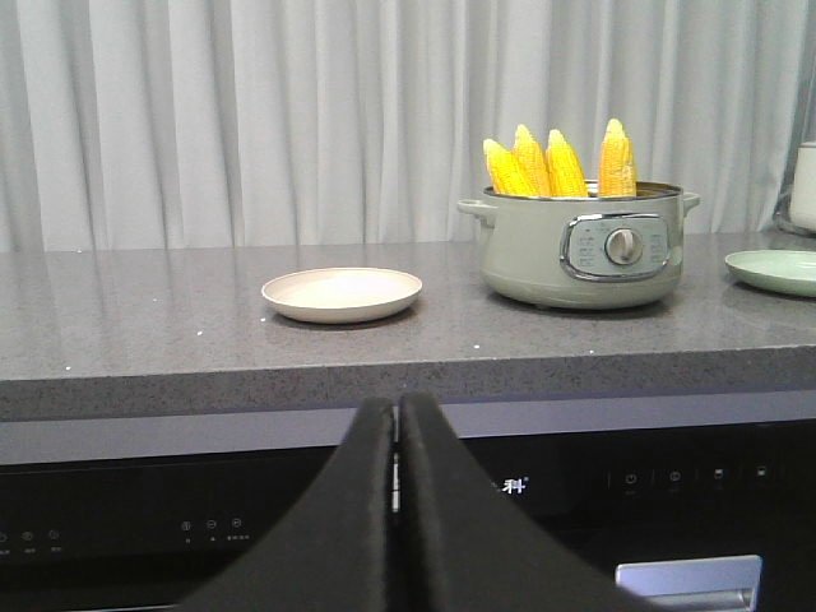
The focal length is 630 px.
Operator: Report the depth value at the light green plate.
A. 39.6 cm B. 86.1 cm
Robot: B.
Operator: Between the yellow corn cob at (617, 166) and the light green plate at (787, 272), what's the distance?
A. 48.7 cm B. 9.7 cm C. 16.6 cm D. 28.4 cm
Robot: D.
